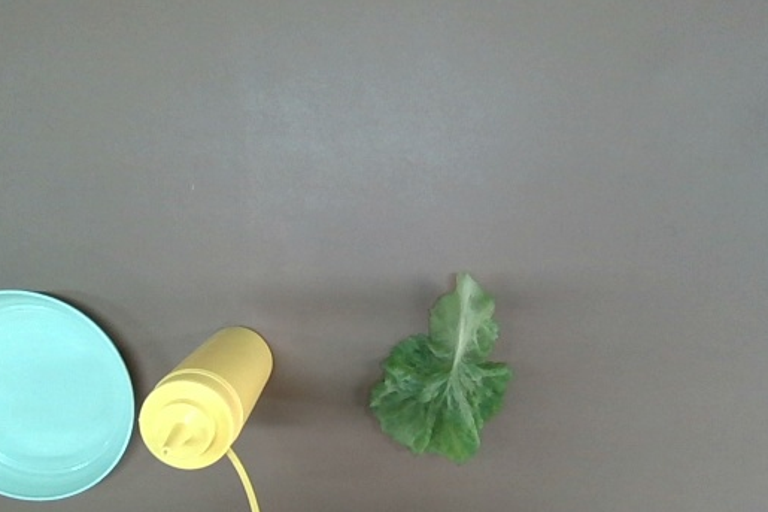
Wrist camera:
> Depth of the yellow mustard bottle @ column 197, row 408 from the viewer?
Approximately 36.1 centimeters.
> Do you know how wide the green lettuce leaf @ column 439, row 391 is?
13.8 centimeters or so.
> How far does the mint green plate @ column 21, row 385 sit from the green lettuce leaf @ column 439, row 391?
I get 38.7 centimeters.
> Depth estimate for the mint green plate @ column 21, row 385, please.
I'd estimate 53.5 centimeters.
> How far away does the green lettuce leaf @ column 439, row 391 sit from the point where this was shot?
Around 51.7 centimeters.
